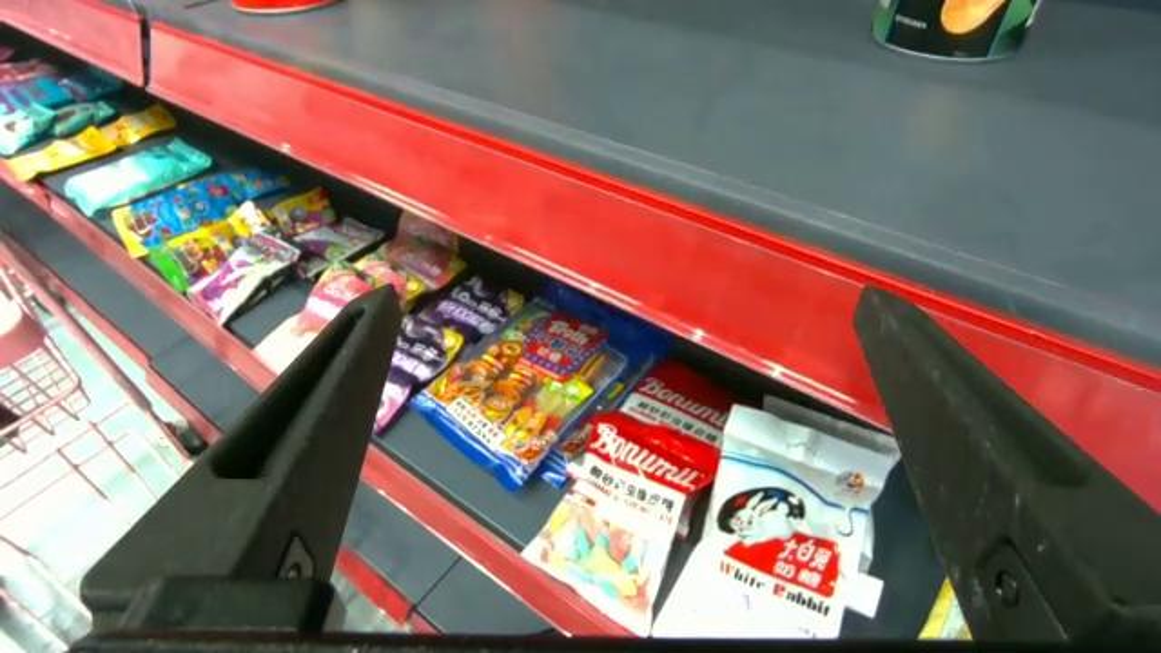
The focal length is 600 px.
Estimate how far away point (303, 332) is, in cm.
72.8
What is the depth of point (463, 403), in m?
0.63
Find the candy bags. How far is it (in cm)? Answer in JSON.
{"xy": [517, 372], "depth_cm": 65.4}
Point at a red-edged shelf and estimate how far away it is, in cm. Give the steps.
Position in the image: (545, 173)
Edge pixels: (640, 315), (679, 203)
Size in pixels = sqrt((679 - 640)^2 + (315 - 203)^2) = 119 px
Physical size: about 3.9 cm
Distance from the camera = focal length * physical size / size in pixels = 600 * 3.9 / 119 = 19.7 cm
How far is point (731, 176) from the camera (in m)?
0.19
